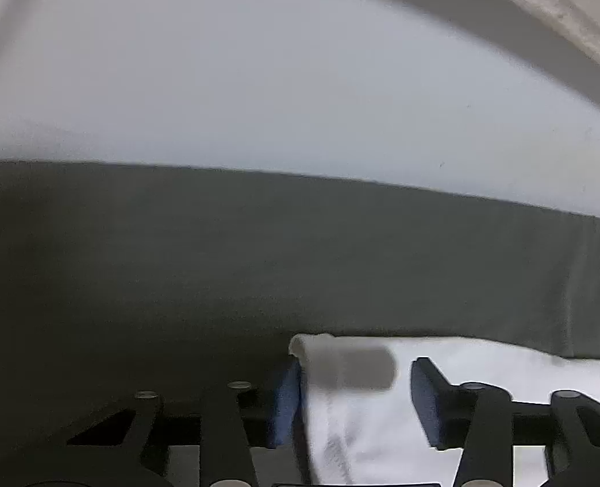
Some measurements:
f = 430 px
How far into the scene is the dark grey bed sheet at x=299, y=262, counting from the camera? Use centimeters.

approx. 17cm

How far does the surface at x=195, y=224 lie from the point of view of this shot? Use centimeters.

approx. 16cm

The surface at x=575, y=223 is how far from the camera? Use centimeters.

approx. 31cm

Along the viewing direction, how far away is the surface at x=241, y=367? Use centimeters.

approx. 14cm

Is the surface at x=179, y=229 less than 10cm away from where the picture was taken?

no

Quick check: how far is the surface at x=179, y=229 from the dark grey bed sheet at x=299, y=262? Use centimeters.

approx. 5cm

